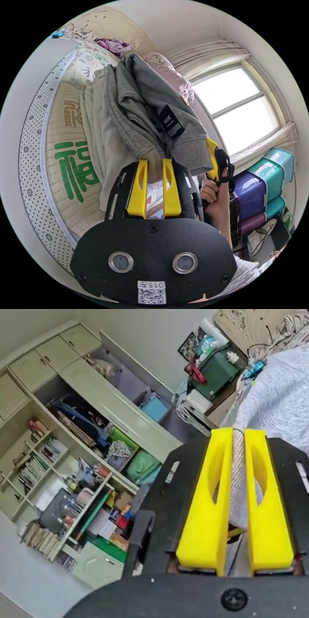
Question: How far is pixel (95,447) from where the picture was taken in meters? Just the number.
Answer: 2.46

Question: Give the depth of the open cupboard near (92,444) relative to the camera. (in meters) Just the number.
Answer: 2.39

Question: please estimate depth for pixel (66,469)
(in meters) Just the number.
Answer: 2.69

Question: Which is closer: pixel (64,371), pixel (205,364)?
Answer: pixel (205,364)

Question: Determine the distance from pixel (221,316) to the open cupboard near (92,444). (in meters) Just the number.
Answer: 1.84

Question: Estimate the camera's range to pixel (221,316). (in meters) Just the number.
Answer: 1.57

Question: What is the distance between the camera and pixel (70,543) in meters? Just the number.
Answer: 2.08

